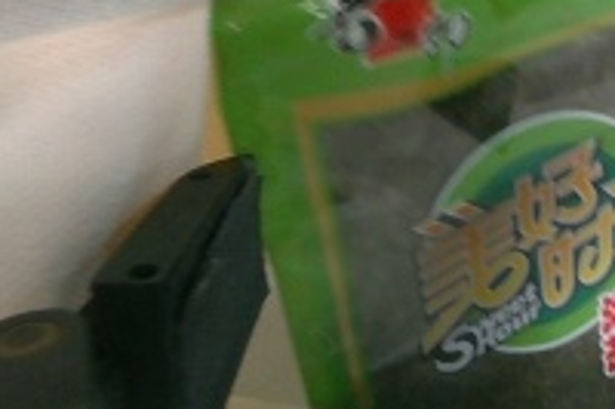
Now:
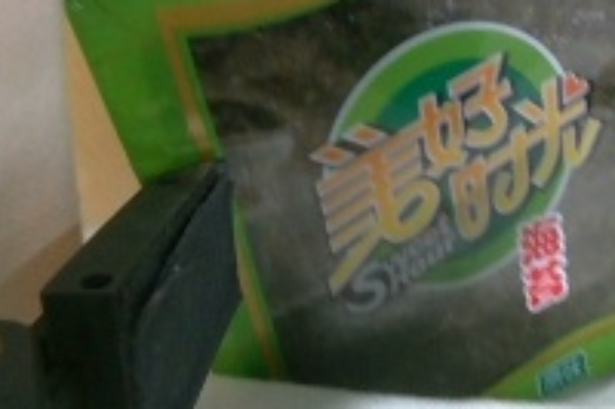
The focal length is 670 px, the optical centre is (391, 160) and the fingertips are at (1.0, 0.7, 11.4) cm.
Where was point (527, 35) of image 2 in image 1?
out of view
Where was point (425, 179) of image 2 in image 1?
[516, 251]
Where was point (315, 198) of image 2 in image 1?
[415, 266]
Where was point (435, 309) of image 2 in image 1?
[517, 370]
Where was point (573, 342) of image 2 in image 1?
out of view
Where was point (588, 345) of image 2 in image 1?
out of view
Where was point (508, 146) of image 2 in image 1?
[596, 222]
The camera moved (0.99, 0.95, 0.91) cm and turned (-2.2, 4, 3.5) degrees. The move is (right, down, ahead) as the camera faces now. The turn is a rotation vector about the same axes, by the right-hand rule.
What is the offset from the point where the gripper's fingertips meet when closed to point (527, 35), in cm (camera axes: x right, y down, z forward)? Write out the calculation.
Same point in image 1: out of view, so can't triangulate
Depth ≈ 12.1 cm
Right of the camera = (x − centre x) × depth / focal length = (527 − 391) × 12.1 / 670 = 2.5 cm
Down from the camera = (y − centre y) × depth / focal length = (35 − 160) × 12.1 / 670 = -2.3 cm
Offset = (right, down, depth) − fingertips = (2.5, -2.3, 12.1) − (1.0, 0.7, 11.4) = (1.5, -3.0, 0.7) cm
Between the fingers? no
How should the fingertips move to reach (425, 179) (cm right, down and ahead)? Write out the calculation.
Same point in image 1: (516, 251)
Lens distortion: small
Corrected for the turn = (516, 251) rotated by (2.2, -4, -3.5) degrees = (472, 218)
Disparity in x = 472 − 425 = 47 px
Pixels from centre = 472 − 391 = 81 px
Depth = (focal length × move right − pixels from centre × move ahead) / disparity = (670 × 0.99 − 81 × 0.91) / 47 = (663.3 − 73.71) / 47 = 589.59 / 47 = 12.5 cm
Right of the camera = (x − centre x) × depth / focal length = (425 − 391) × 12.5 / 670 = 0.6 cm
Down from the camera = (y − centre y) × depth / focal length = (179 − 160) × 12.5 / 670 = 0.4 cm
Offset = (right, down, depth) − fingertips = (0.6, 0.4, 12.5) − (1.0, 0.7, 11.4) = (-0.4, -0.3, 1.1) cm
Between the fingers? maybe
